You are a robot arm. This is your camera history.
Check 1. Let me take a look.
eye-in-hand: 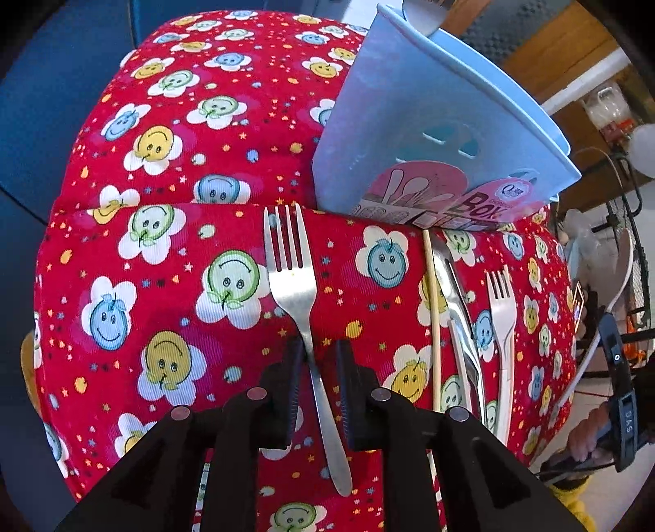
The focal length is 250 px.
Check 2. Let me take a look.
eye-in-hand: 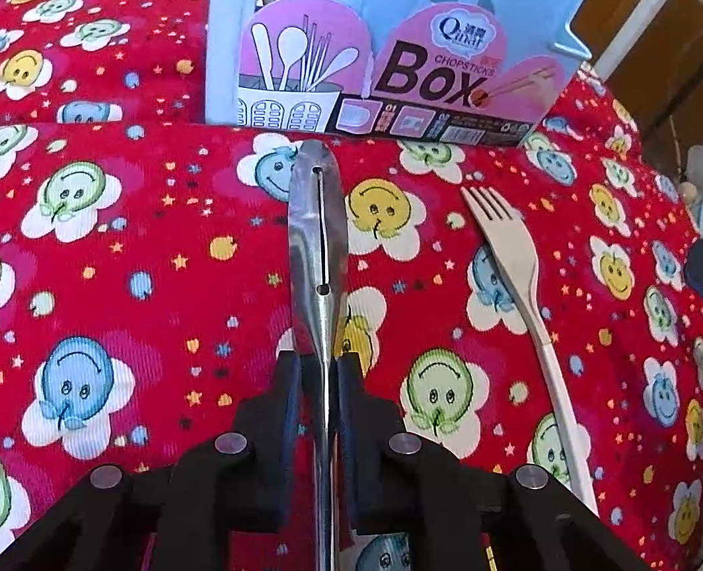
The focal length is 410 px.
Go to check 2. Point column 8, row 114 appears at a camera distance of 14 centimeters.
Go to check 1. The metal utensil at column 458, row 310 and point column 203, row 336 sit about 15 centimeters from each other.
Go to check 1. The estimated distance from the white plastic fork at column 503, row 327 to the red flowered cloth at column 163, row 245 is 24 centimeters.
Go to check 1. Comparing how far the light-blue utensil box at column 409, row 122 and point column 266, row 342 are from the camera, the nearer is the light-blue utensil box at column 409, row 122.
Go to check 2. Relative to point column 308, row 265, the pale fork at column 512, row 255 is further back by 4 centimeters.
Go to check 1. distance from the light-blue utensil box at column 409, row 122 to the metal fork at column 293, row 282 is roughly 9 centimeters
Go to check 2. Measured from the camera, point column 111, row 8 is 18 centimeters away.
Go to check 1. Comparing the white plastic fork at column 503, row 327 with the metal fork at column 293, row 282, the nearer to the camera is the metal fork.
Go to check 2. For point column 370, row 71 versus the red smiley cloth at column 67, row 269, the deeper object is point column 370, row 71.
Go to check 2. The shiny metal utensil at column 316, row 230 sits 13 centimeters from the camera.
